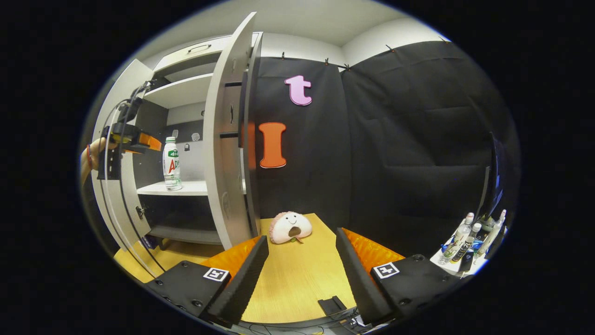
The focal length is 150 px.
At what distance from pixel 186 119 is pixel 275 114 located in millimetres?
565

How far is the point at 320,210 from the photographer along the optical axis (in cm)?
105.1

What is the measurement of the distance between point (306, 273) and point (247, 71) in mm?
844

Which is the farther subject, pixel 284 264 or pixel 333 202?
pixel 333 202

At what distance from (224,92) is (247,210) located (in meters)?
0.39

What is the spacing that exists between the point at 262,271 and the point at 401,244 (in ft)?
3.15

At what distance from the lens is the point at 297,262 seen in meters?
0.50

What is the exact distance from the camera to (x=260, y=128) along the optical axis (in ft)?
2.83

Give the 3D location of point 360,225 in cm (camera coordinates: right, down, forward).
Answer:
(50.5, 50.4, 105.5)

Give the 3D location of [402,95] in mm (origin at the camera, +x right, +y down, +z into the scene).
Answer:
(658, -544, 647)

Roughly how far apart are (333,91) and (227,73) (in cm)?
105.0

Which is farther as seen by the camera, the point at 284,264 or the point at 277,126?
the point at 277,126

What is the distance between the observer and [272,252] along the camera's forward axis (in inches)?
22.49

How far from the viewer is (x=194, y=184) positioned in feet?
1.69

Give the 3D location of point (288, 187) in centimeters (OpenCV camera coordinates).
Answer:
(-6.6, 11.9, 96.4)

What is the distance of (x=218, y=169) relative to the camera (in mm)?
193

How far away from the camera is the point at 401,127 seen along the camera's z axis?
0.73 m

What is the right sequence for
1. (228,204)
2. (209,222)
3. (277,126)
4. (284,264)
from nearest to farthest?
(228,204), (284,264), (209,222), (277,126)

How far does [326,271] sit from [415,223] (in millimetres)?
723

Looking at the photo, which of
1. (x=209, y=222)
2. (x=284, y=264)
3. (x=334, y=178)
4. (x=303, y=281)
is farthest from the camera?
(x=334, y=178)

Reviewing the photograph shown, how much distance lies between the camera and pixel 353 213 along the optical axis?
43.68 inches

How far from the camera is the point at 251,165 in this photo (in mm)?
499
